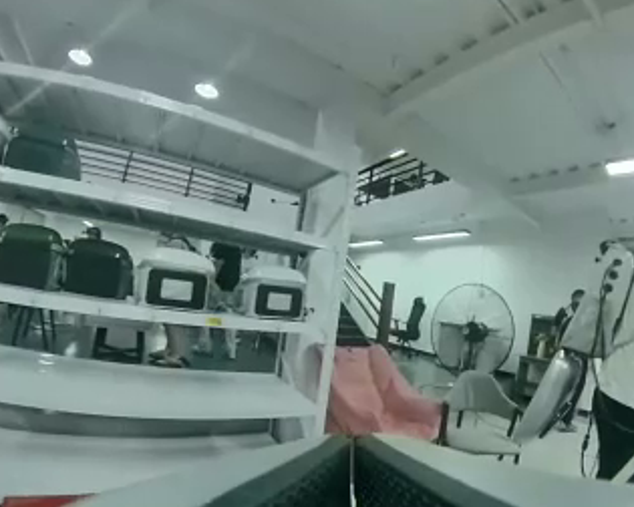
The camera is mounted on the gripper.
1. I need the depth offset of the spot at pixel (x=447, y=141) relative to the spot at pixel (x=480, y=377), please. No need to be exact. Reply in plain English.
Compared with the spot at pixel (x=480, y=377), the spot at pixel (x=447, y=141) is farther from the lens by 1.1 m.
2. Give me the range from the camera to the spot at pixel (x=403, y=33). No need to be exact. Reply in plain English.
Seen from the camera, the spot at pixel (x=403, y=33) lies at a depth of 1.8 m.
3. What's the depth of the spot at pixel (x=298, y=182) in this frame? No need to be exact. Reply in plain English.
Along the camera's viewing axis, the spot at pixel (x=298, y=182) is 2.0 m out.
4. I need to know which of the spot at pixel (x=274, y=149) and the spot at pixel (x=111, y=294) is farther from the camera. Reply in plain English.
Of the spot at pixel (x=274, y=149) and the spot at pixel (x=111, y=294), the one with the larger depth is the spot at pixel (x=274, y=149).
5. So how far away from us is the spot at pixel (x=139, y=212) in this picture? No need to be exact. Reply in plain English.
The depth of the spot at pixel (x=139, y=212) is 1.3 m.
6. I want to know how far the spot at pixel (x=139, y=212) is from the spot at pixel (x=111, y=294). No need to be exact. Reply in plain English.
The distance of the spot at pixel (x=139, y=212) from the spot at pixel (x=111, y=294) is about 0.4 m.
